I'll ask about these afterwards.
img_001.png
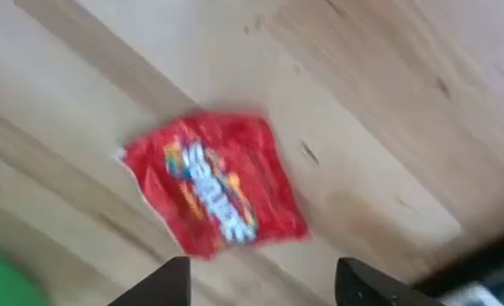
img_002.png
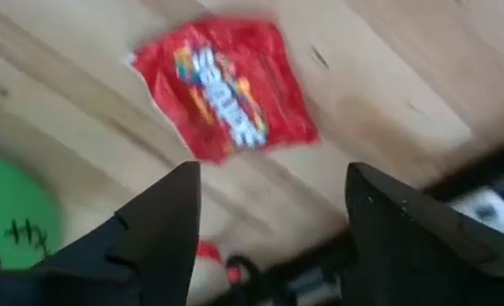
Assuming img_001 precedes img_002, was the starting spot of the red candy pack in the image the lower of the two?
Yes.
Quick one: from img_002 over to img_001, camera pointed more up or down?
Up.
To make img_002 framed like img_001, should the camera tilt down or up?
Up.
